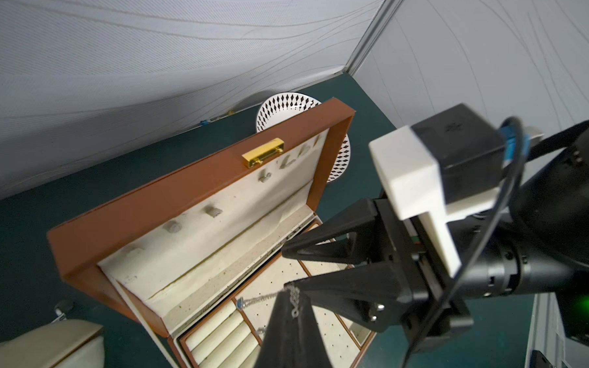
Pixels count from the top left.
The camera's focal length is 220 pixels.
Judging from the image, how far is pixel (265,208) from pixel (225,266), in cm? Reply in plain English. -> The real-world distance between pixel (265,208) and pixel (225,266) is approximately 8 centimetres.
Taking 5 centimetres as the threshold, is pixel (409,201) beyond it from the camera? Answer yes or no. -> Yes.
Estimate depth: pixel (225,266). [cm] Reply in plain English. -> The camera's distance to pixel (225,266) comes out to 26 centimetres.
Any idea how far pixel (92,155) is from pixel (471,207), in cm? Reply in plain English. -> The direct distance between pixel (92,155) and pixel (471,207) works out to 43 centimetres.
